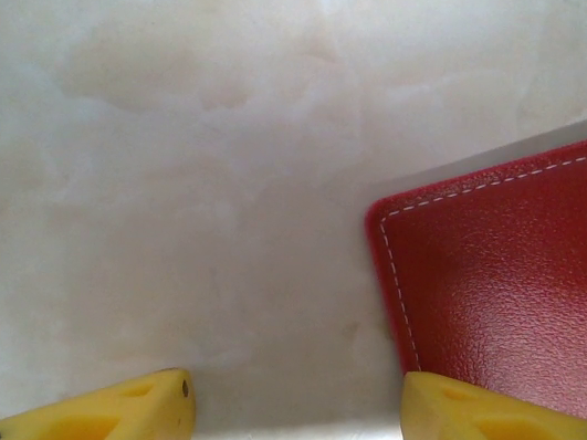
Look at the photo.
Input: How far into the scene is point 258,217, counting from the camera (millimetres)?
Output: The depth is 88 millimetres.
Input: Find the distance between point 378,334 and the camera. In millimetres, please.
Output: The depth is 94 millimetres.
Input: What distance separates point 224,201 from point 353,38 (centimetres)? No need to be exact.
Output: Roughly 4 centimetres in a straight line.
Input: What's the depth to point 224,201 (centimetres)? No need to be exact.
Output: The camera is 9 centimetres from point 224,201.
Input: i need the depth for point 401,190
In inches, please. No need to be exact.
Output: Roughly 4 inches from the viewpoint.
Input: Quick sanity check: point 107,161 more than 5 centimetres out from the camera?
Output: yes
